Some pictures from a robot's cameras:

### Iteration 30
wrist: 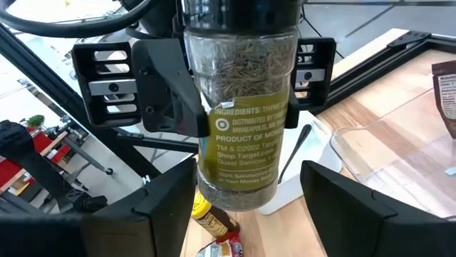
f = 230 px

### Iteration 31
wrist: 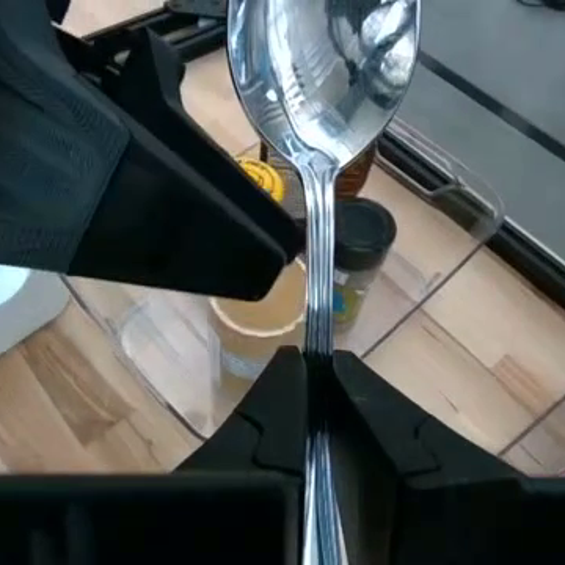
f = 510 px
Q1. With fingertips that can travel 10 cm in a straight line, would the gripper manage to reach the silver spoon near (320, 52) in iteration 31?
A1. Yes.

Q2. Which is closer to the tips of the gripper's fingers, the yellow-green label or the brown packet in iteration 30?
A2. The yellow-green label.

